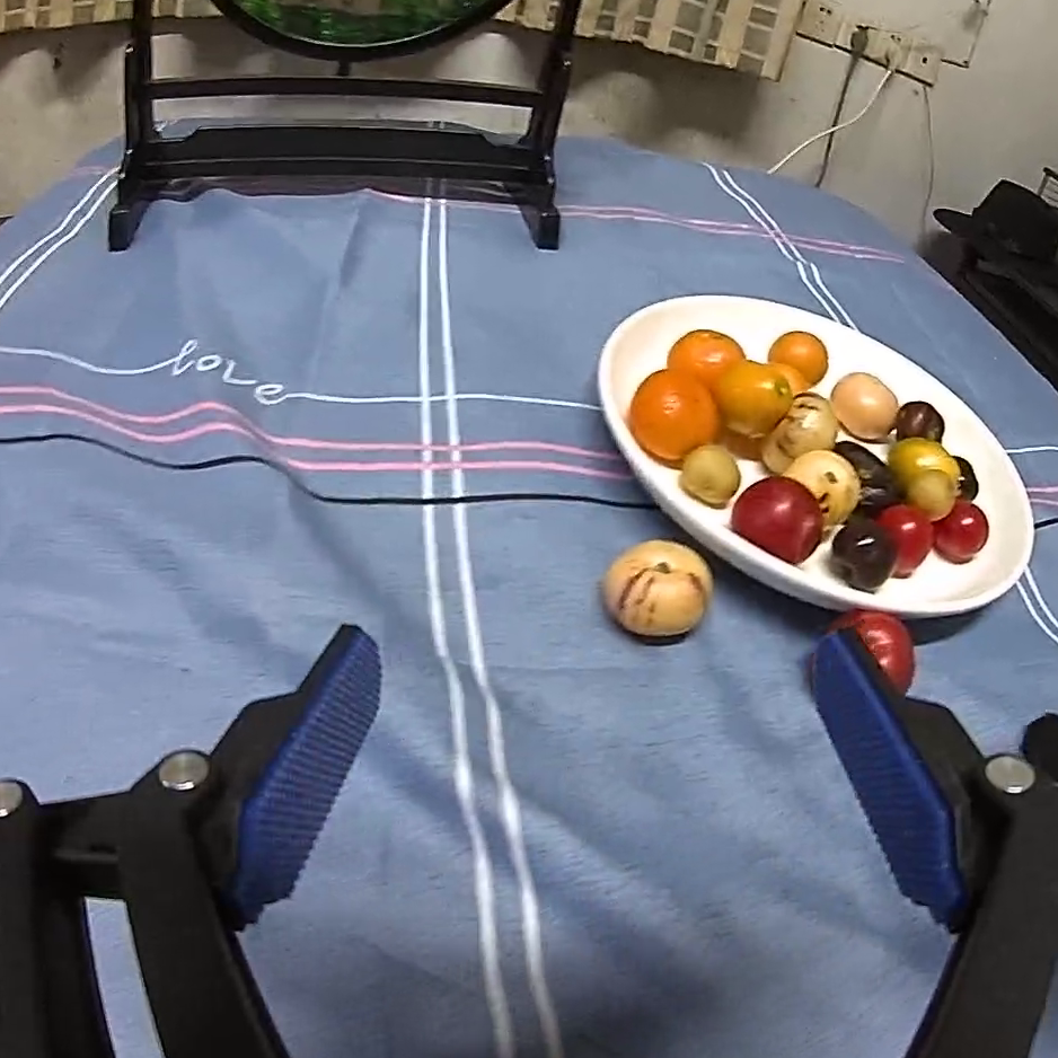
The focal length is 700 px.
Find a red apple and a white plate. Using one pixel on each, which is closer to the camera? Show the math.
Red apple: pixel (778, 513), depth ~ 27.0 cm
White plate: pixel (641, 341), depth ~ 38.3 cm
Compare the depths: 27.0 < 38.3
Answer: red apple
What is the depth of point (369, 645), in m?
0.11
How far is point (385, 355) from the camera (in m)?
0.36
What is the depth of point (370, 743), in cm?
20.1
